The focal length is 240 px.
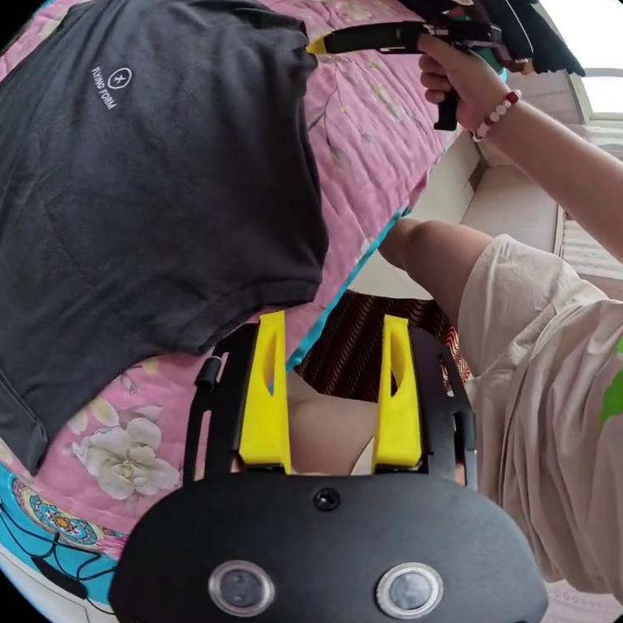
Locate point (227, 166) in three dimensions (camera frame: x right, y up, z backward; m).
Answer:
(-0.075, 0.123, -0.176)

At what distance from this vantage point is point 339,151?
0.222m

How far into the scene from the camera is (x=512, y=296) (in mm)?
236

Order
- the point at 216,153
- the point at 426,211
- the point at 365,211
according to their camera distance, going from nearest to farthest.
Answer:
1. the point at 216,153
2. the point at 365,211
3. the point at 426,211

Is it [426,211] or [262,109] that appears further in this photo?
[426,211]

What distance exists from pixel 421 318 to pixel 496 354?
225 millimetres

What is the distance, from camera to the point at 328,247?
243 millimetres

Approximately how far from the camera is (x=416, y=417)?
0.067 m

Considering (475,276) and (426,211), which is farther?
(426,211)

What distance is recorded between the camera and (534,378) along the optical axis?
161 millimetres

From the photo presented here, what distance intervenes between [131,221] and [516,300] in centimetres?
41.6

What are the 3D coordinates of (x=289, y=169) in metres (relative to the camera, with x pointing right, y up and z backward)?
(-0.023, 0.133, -0.200)

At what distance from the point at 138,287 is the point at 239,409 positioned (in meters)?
0.155

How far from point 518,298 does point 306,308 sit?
0.884 ft

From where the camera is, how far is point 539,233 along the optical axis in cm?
73.2

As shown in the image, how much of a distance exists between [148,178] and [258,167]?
95 millimetres

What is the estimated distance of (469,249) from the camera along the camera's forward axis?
0.323 metres

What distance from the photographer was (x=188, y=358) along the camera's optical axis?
0.197 meters

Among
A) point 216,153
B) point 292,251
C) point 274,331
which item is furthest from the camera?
point 292,251

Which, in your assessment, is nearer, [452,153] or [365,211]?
[365,211]

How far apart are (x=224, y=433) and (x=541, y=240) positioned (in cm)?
128.1

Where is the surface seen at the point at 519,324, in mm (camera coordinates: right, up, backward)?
(255, -17, -221)

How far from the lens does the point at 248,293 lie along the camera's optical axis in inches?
8.37
